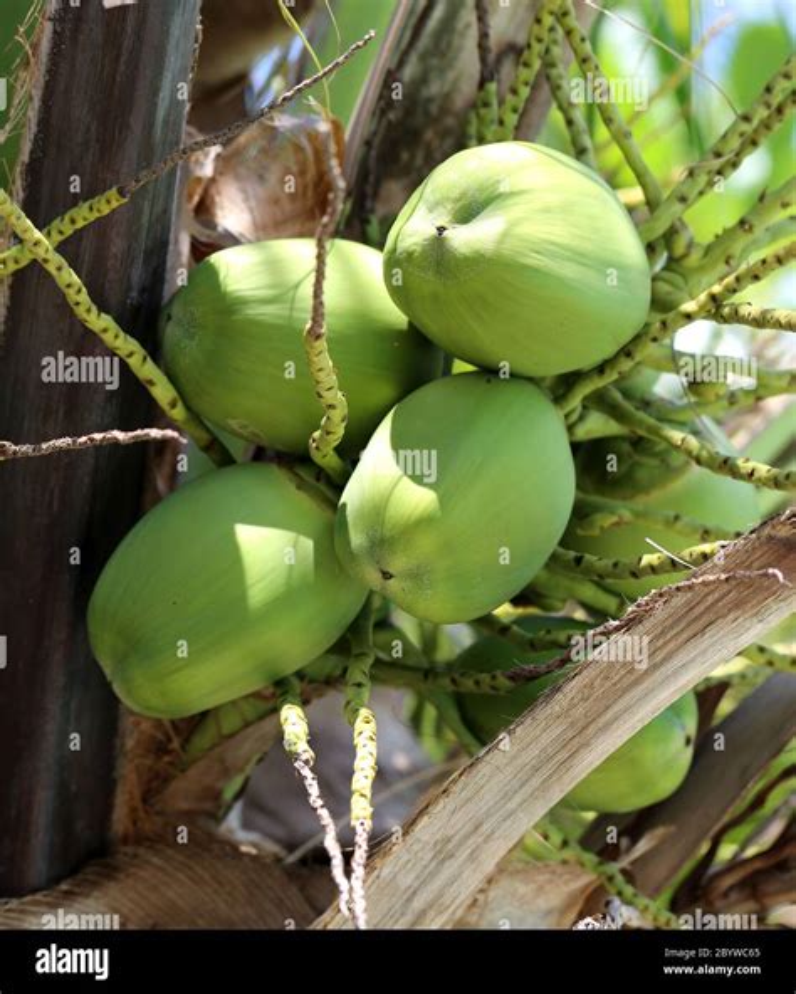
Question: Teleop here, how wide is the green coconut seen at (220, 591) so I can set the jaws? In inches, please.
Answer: 6.2 inches.

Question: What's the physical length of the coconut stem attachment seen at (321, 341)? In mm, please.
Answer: 240 millimeters.

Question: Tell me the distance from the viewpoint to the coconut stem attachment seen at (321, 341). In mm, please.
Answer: 1492 millimeters.

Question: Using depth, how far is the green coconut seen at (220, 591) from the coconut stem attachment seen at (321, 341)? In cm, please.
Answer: 22.2 centimeters.

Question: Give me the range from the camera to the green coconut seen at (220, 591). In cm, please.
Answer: 160.2 centimeters.

